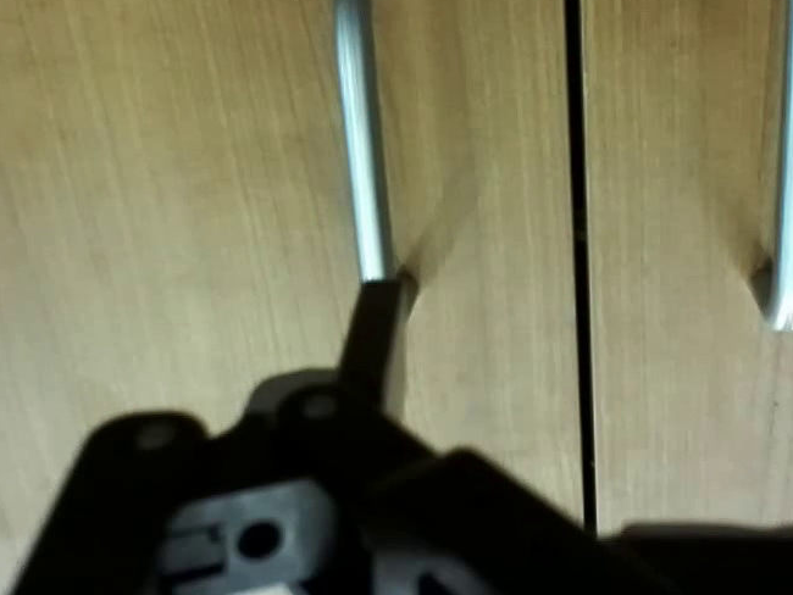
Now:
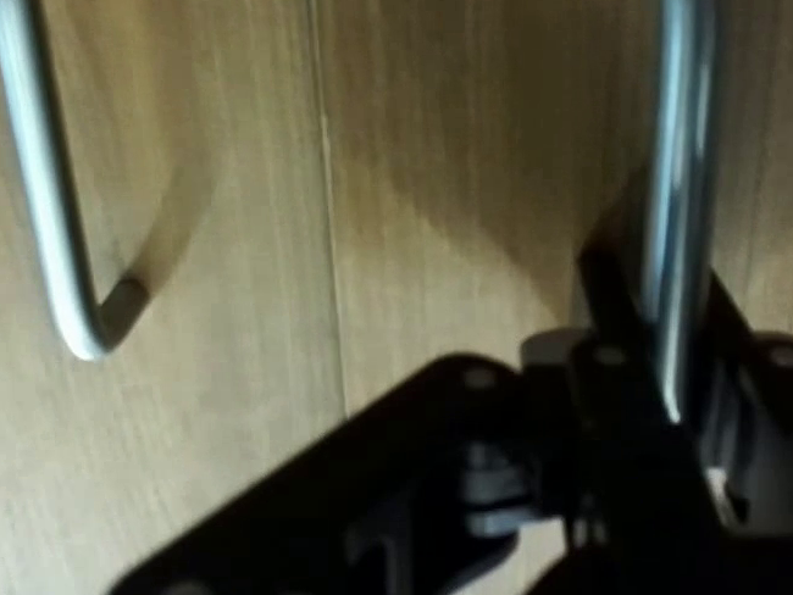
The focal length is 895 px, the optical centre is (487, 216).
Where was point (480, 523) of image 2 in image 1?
on the gripper
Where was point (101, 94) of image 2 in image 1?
[407, 119]
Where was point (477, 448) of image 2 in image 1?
on the gripper
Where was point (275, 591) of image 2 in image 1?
on the gripper
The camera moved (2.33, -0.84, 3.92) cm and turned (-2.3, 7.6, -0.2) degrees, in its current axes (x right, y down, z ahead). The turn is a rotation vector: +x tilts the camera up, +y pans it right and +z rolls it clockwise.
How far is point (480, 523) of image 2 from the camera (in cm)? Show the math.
Match in image 1: it moves with the camera, so can't triangulate
Estimated depth ~ 12.0 cm
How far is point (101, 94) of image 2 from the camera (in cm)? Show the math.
Match in image 1: (407, 119)
Lens distortion: small
Without the rotation = (407, 119) rotated by (2.3, -7.6, 0.2) degrees = (285, 79)
Shift in x = 285 - 101 = 184 px
Pixels from centre = 285 - 487 = -202 px
Depth = (focal length * move right - pixels from centre * move ahead) / shift = (895 * 2.33 - (-202) * 3.92) / 184 = (2085.35 - (-791.84)) / 184 = 2877.19 / 184 = 15.6 cm
